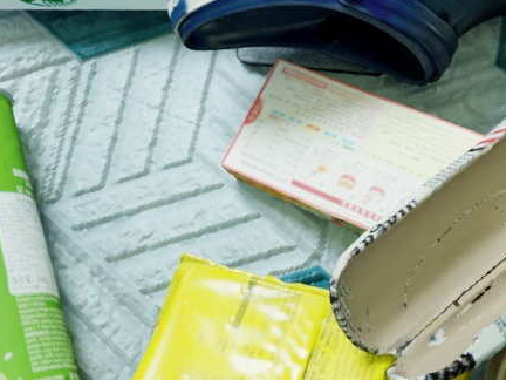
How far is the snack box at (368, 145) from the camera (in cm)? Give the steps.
Endpoints: (266, 78), (465, 152)
Physical span ≈ 12.4 cm
Span in the image = √((465 − 266)² + (152 − 78)²) = 212 px
Focal length ≈ 1070 px
Depth = focal length × physical span ÷ span in the image = 1070 × 12.4 ÷ 212 = 62.6 cm
